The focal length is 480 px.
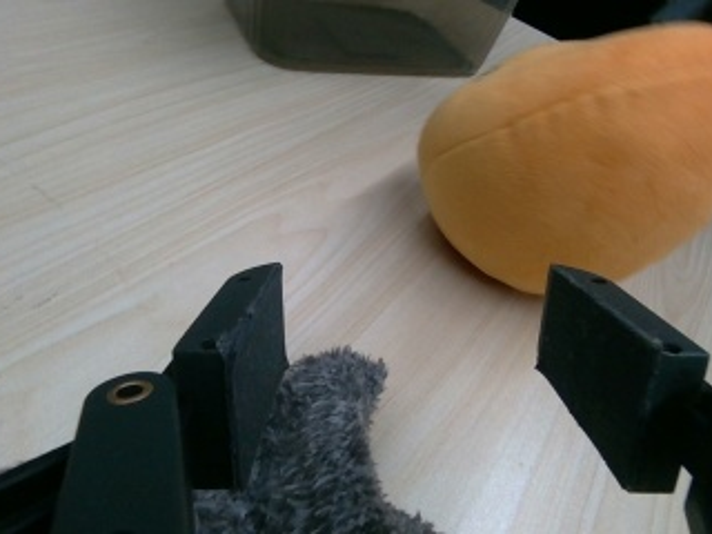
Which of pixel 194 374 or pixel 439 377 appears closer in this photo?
pixel 194 374

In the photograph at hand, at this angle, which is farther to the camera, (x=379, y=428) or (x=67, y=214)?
(x=67, y=214)

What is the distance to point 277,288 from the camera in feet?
0.324

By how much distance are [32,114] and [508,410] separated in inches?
10.29

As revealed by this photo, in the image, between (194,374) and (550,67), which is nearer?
(194,374)

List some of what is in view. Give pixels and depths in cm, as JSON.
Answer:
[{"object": "cloth", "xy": [330, 439], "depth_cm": 12.6}, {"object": "plush", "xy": [597, 152], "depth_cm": 18.0}]

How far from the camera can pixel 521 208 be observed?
19.7 centimetres

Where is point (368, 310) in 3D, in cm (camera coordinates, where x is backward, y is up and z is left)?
(-20.8, -1.9, -0.5)

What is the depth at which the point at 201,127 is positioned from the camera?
266 millimetres

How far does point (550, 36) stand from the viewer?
0.585 metres

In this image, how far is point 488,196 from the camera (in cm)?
20.2

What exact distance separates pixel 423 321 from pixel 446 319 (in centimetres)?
1.1

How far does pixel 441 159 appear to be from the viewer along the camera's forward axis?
208 millimetres

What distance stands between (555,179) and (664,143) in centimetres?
4.0

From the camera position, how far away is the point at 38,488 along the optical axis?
5.9 centimetres

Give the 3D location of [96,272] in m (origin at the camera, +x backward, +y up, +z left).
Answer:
(-0.189, -0.002, 0.100)

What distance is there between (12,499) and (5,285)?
0.484 feet

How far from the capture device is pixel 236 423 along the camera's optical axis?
71mm
